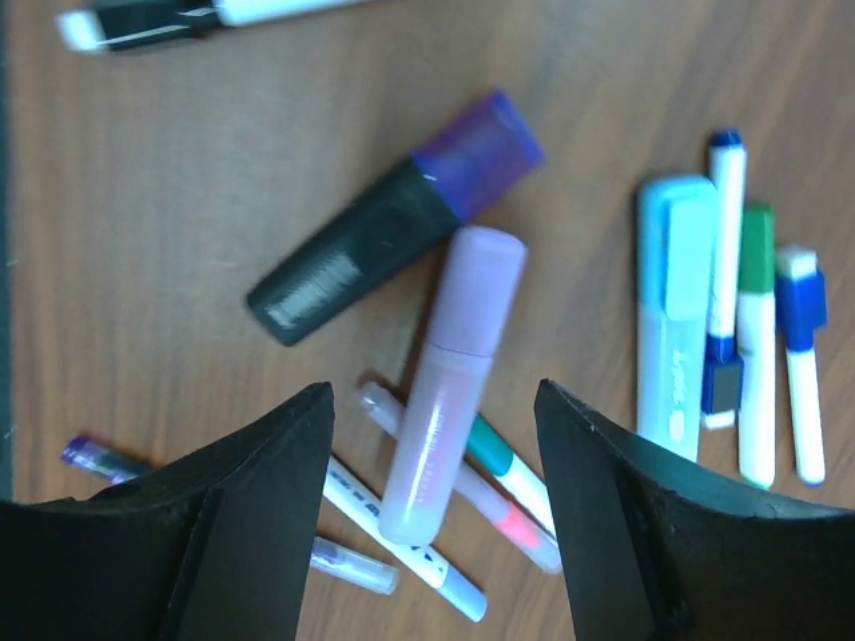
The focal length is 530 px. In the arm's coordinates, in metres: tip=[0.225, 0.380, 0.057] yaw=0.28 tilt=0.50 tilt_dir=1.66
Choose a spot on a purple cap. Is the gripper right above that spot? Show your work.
Purple cap: at (481, 140)
Spot straight below the gripper: (425, 352)
Offset right in the image ≈ 0.016 m
Offset up in the image ≈ 0.066 m
Image right, in the arm's axes = (cos(yaw), sin(yaw)) = (cos(0.28), sin(0.28)) = (0.961, 0.276)
Image up, in the arm's axes = (-sin(yaw), cos(yaw)) = (-0.276, 0.961)
Move = offset right * image right + offset up * image up = 0.016 * (0.961, 0.276) + 0.066 * (-0.276, 0.961) = (-0.003, 0.068) m
New position = tip + move = (0.225, 0.380) + (-0.003, 0.068) = (0.222, 0.448) m
Length of the move = sqrt((-0.003)^2 + 0.068^2) = 0.068 m
Lined up (within 0.02 m)? 0.068 >= 0.02, so no
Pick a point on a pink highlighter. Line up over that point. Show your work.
Pink highlighter: at (448, 401)
Spot straight below the gripper: (425, 352)
Offset right in the image ≈ 0.007 m
Offset up in the image ≈ -0.016 m
Image right, in the arm's axes = (cos(yaw), sin(yaw)) = (cos(0.28), sin(0.28)) = (0.961, 0.276)
Image up, in the arm's axes = (-sin(yaw), cos(yaw)) = (-0.276, 0.961)
Move = offset right * image right + offset up * image up = 0.007 * (0.961, 0.276) + (-0.016) * (-0.276, 0.961) = (0.011, -0.013) m
New position = tip + move = (0.225, 0.380) + (0.011, -0.013) = (0.236, 0.367) m
Length of the move = sqrt(0.011^2 + (-0.013)^2) = 0.017 m
Lined up to begin with (within 0.02 m)? 0.017 < 0.02, so yes
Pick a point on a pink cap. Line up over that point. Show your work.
Pink cap: at (481, 287)
Spot straight below the gripper: (425, 352)
Offset right in the image ≈ 0.017 m
Offset up in the image ≈ 0.022 m
Image right, in the arm's axes = (cos(yaw), sin(yaw)) = (cos(0.28), sin(0.28)) = (0.961, 0.276)
Image up, in the arm's axes = (-sin(yaw), cos(yaw)) = (-0.276, 0.961)
Move = offset right * image right + offset up * image up = 0.017 * (0.961, 0.276) + 0.022 * (-0.276, 0.961) = (0.010, 0.026) m
New position = tip + move = (0.225, 0.380) + (0.010, 0.026) = (0.235, 0.406) m
Length of the move = sqrt(0.010^2 + 0.026^2) = 0.028 m
Lined up to begin with (within 0.02 m)? 0.028 >= 0.02, so no
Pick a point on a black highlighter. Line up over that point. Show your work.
Black highlighter: at (334, 267)
Spot straight below the gripper: (425, 352)
Offset right in the image ≈ -0.028 m
Offset up in the image ≈ 0.029 m
Image right, in the arm's axes = (cos(yaw), sin(yaw)) = (cos(0.28), sin(0.28)) = (0.961, 0.276)
Image up, in the arm's axes = (-sin(yaw), cos(yaw)) = (-0.276, 0.961)
Move = offset right * image right + offset up * image up = -0.028 * (0.961, 0.276) + 0.029 * (-0.276, 0.961) = (-0.035, 0.020) m
New position = tip + move = (0.225, 0.380) + (-0.035, 0.020) = (0.190, 0.400) m
Length of the move = sqrt((-0.035)^2 + 0.020^2) = 0.040 m
Lined up to begin with (within 0.02 m)? 0.040 >= 0.02, so no
